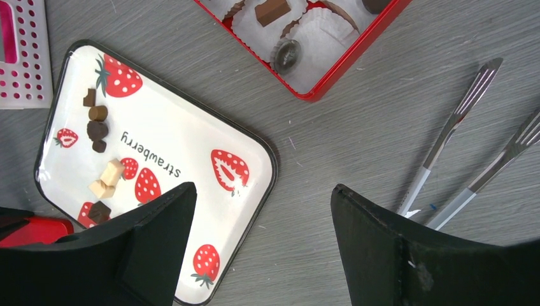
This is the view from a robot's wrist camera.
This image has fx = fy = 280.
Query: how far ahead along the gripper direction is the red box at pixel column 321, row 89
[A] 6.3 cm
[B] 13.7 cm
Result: B
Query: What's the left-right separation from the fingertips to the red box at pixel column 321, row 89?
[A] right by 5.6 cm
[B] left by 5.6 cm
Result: A
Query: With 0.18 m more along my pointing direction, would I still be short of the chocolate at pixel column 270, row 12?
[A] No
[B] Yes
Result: B
